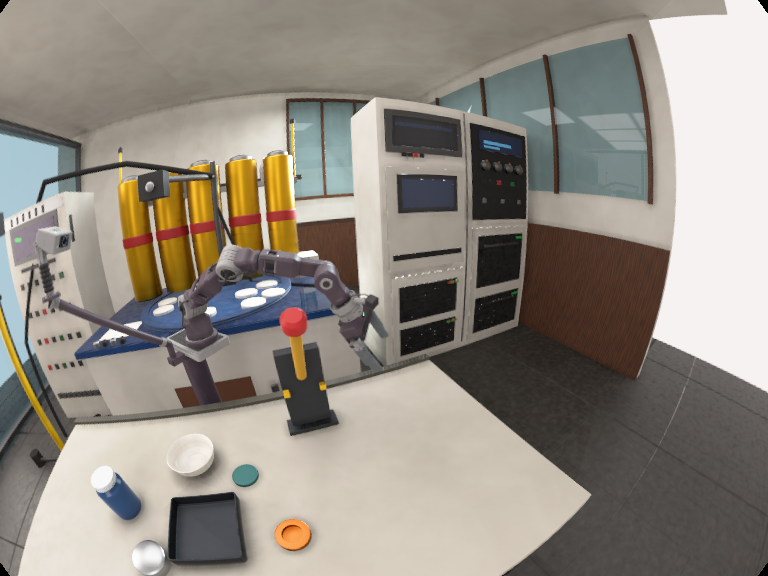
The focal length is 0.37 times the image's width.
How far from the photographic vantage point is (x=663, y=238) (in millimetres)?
1423

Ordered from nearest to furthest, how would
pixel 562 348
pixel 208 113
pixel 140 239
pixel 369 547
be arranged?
pixel 369 547
pixel 140 239
pixel 562 348
pixel 208 113

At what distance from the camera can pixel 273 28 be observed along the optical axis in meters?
1.700

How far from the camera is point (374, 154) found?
1.876m

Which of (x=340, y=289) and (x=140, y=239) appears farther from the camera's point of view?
(x=140, y=239)

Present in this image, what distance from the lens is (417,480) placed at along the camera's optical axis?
0.569m

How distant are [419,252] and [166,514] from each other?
2.108 metres

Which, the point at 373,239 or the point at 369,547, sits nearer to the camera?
the point at 369,547

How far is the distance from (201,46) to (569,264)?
4170 mm

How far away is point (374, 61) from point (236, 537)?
402.3 centimetres

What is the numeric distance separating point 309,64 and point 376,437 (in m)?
3.738

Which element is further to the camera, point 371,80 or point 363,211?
point 371,80

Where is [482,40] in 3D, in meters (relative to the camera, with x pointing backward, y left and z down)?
(-2.055, -1.032, -2.594)

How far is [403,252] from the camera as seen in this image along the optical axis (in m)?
2.098

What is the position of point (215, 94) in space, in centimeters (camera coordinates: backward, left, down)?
(-283.3, 235.3, -270.2)

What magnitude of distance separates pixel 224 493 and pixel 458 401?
724mm

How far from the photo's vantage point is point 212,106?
2.999m

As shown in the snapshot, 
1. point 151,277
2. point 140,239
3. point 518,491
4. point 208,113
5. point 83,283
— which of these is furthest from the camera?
point 208,113

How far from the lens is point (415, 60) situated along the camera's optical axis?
2.676 meters

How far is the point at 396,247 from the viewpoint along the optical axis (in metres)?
2.063

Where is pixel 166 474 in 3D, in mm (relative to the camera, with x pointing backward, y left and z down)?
(-497, 597, 512)

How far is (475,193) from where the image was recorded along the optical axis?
222.8cm

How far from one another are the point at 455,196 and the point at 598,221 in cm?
135.2
